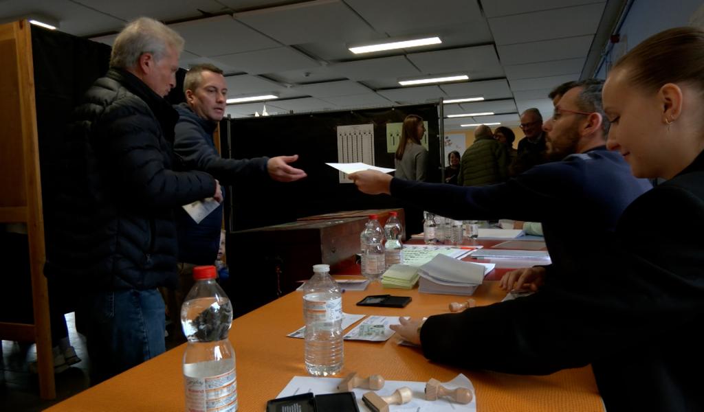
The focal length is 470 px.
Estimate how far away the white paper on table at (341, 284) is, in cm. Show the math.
Endpoints: (300, 285), (368, 284)
True size ≈ 23.7 cm
Size in pixels = √((368 − 300)² + (285 − 284)²) = 68 px
Depth = focal length × true size / size in pixels = 470 × 23.7 / 68 = 163.8 cm
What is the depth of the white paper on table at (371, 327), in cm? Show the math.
Endpoints: (344, 338), (399, 317)
True size ≈ 14.4 cm
Size in pixels = √((399 − 344)² + (338 − 317)²) = 59 px
Depth = focal length × true size / size in pixels = 470 × 14.4 / 59 = 114.7 cm
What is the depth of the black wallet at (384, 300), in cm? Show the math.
Endpoints: (361, 300), (410, 302)
True size ≈ 14.7 cm
Size in pixels = √((410 − 361)² + (302 − 300)²) = 49 px
Depth = focal length × true size / size in pixels = 470 × 14.7 / 49 = 141.0 cm
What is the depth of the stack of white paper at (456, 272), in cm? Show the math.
Endpoints: (419, 266), (490, 270)
True size ≈ 23.0 cm
Size in pixels = √((490 − 419)² + (270 − 266)²) = 71 px
Depth = focal length × true size / size in pixels = 470 × 23.0 / 71 = 152.3 cm
